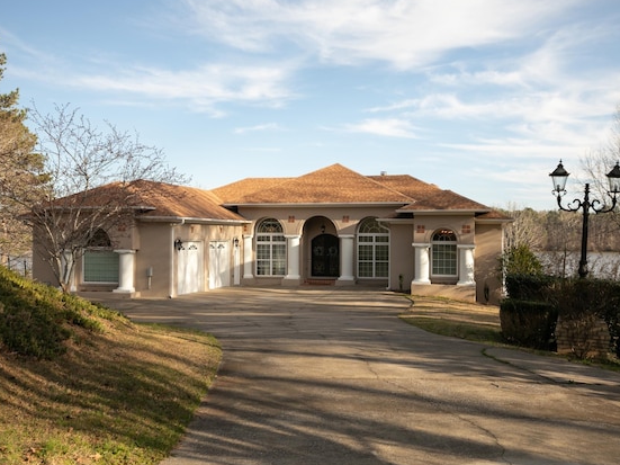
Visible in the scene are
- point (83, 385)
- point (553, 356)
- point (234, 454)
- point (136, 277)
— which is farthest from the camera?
point (136, 277)

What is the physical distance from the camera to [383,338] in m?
14.3

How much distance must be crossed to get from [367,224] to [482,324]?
12.9 m

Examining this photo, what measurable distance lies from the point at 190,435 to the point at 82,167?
10.6 metres

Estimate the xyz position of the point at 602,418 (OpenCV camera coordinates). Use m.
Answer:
(3.94, 2.50, 8.08)

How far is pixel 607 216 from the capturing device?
30.9m

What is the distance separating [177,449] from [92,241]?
18.5 metres

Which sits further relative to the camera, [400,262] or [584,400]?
[400,262]

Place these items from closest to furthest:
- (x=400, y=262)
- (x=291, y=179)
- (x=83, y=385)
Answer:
1. (x=83, y=385)
2. (x=400, y=262)
3. (x=291, y=179)

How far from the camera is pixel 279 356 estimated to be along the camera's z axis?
38.9 ft

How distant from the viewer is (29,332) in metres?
8.83

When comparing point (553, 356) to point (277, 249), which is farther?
point (277, 249)

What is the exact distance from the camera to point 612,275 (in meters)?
25.6

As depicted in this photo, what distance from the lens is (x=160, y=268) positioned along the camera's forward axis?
23415 millimetres

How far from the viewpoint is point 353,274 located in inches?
1175

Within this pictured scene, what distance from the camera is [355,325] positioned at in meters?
16.5

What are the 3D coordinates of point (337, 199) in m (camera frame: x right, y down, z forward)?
(1.30, -1.57, 29.06)

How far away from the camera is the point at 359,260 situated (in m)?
29.9

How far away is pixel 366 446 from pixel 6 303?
6.02 meters

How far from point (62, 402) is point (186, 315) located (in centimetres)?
1121

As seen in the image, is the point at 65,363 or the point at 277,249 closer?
the point at 65,363

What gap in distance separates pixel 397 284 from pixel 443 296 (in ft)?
8.48

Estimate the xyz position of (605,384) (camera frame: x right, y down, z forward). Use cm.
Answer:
(499, 256, 1013)
